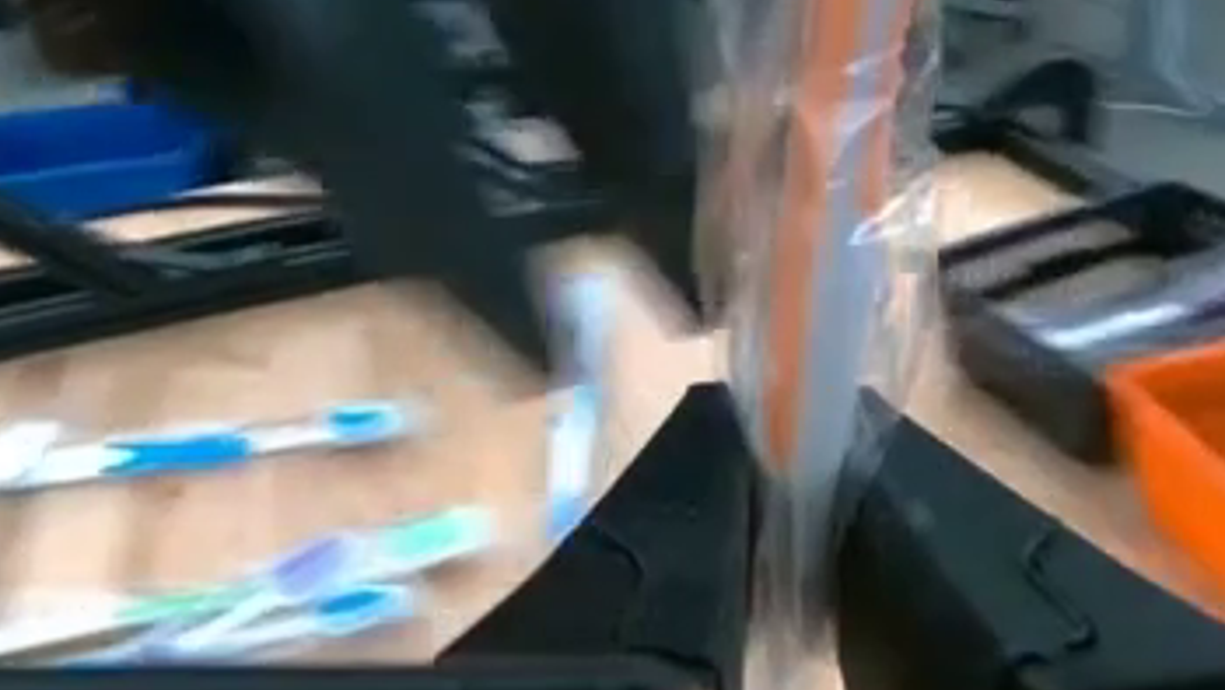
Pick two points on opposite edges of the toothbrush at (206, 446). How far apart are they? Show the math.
Actual size ≈ 16.0 cm
Endpoints: (27, 473), (412, 417)
Size in the image = √((412 - 27)² + (473 - 417)²) = 389 px
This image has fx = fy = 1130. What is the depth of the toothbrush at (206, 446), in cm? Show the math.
Distance from the camera = focal length · actual size / size in the image = 1130 · 16.0 / 389 = 46.5 cm
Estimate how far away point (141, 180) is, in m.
2.054
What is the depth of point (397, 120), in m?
0.105
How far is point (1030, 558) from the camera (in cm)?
6.9
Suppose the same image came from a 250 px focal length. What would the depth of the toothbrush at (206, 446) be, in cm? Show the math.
Distance from the camera = focal length · actual size / size in the image = 250 · 16.0 / 389 = 10.3 cm
